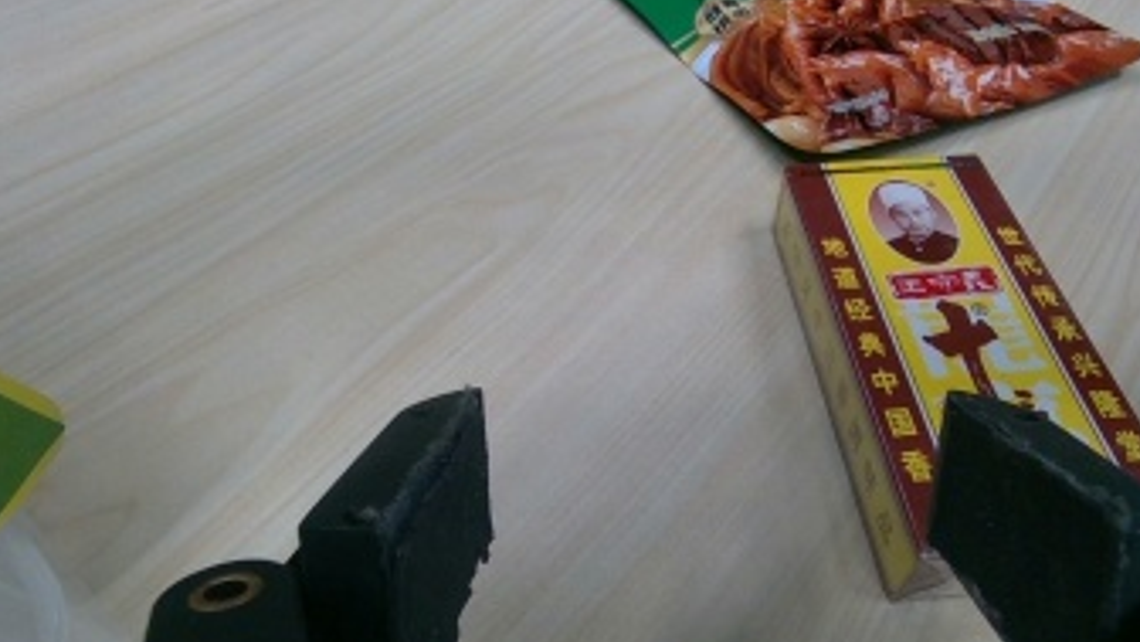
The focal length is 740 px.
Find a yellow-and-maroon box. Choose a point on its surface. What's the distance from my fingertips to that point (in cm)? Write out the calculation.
Where the fingertips would meet: at (711, 443), depth ≈ 11.4 cm
Yellow-and-maroon box: at (934, 314), depth ≈ 17.5 cm
Ahead = object depth - fingertip depth = 17.5 - 11.4 = 6.1 cm
Right of the fingertips ≈ 5.9 cm
Down from the fingertips ≈ -2.7 cm
Total distance = √(ahead² + right² + down²) = √(6.1² + 5.9² + (-2.7)²) = 8.9 cm
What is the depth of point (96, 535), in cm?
16.4
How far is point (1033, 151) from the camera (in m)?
0.25
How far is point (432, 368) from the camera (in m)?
0.19
